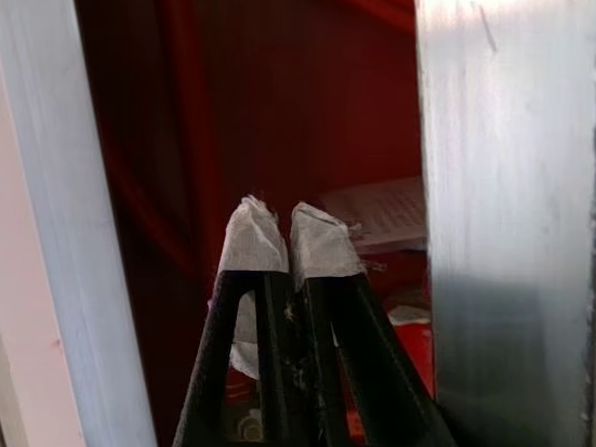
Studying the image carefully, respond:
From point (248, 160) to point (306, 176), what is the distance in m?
0.043

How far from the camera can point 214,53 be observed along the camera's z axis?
476mm

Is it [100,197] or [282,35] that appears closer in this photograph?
[100,197]

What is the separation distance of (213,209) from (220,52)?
109 mm

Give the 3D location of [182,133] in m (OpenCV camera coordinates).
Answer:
(-0.072, -0.055, 0.438)

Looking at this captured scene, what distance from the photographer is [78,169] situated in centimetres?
31.6

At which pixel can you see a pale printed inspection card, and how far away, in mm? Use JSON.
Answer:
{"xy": [384, 213], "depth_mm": 445}

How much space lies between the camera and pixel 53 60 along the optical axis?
303mm

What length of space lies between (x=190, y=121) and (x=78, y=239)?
0.451 ft

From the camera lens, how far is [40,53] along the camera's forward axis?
0.990 feet

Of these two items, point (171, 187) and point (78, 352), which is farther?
point (171, 187)

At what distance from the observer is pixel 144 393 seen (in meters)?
0.354

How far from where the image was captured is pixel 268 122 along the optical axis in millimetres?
495

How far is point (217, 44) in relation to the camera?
18.69 inches

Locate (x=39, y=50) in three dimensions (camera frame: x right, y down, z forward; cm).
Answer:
(-11.2, -7.5, 30.1)

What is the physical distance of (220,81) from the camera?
1.583 feet

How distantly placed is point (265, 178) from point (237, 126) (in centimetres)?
4.1
